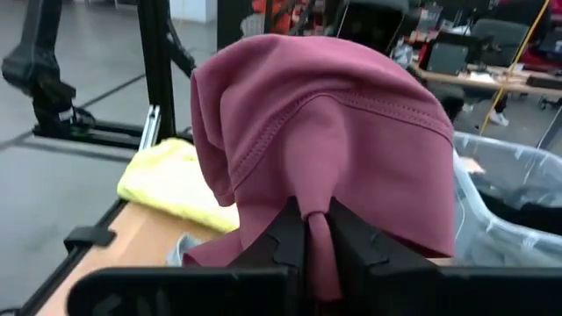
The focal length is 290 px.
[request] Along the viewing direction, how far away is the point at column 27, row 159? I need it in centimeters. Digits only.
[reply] 183.9
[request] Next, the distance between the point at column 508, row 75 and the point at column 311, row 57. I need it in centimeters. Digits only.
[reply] 272.8
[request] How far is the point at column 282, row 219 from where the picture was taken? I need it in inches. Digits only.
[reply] 3.2
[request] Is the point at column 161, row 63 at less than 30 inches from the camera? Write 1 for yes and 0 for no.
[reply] 1
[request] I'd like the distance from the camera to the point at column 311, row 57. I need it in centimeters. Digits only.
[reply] 10.4
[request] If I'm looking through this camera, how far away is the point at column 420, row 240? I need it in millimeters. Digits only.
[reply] 101
